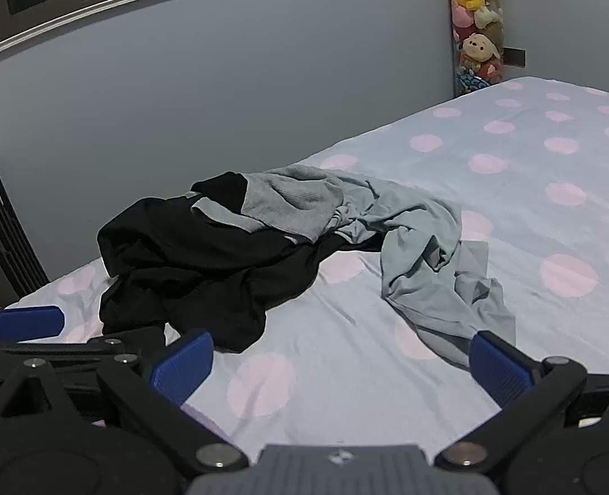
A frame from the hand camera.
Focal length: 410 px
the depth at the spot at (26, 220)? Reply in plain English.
Looking through the camera, the spot at (26, 220) is about 110.6 cm away.
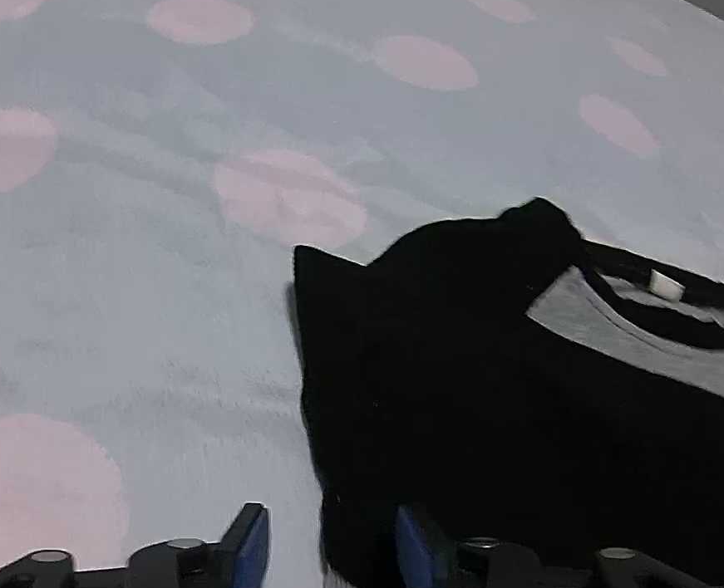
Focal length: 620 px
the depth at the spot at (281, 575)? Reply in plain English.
Looking through the camera, the spot at (281, 575) is about 17.5 cm away.
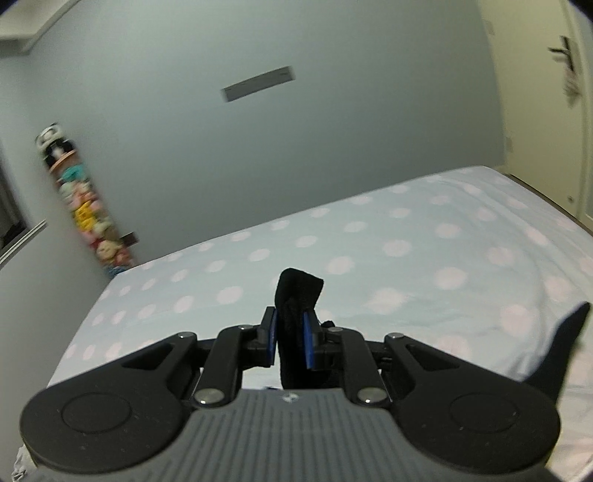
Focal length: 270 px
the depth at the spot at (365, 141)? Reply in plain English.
Looking through the camera, the spot at (365, 141) is about 170.7 cm away.
